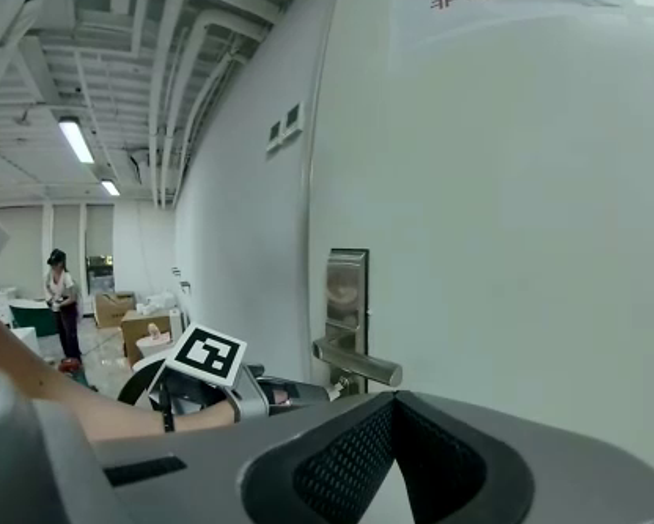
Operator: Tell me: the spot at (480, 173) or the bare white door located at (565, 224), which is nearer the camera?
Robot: the bare white door located at (565, 224)
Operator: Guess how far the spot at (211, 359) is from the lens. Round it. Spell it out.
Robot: twenty-two centimetres
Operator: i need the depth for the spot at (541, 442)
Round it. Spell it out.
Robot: four centimetres
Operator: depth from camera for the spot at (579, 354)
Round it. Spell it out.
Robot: twelve centimetres
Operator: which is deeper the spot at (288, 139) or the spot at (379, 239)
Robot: the spot at (288, 139)
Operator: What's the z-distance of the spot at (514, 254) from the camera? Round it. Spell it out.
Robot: seventeen centimetres
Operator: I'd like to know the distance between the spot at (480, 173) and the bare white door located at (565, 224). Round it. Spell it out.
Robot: nine centimetres
